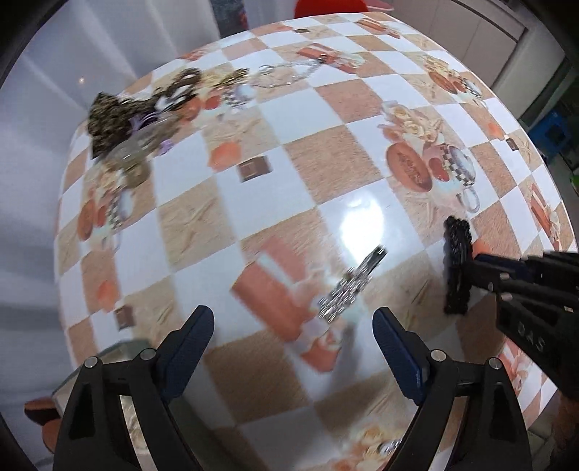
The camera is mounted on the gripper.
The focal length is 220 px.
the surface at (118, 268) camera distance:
0.165 m
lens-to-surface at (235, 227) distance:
0.167 m
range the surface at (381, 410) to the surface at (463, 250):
0.141 m
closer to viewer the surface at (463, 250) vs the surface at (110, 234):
the surface at (463, 250)
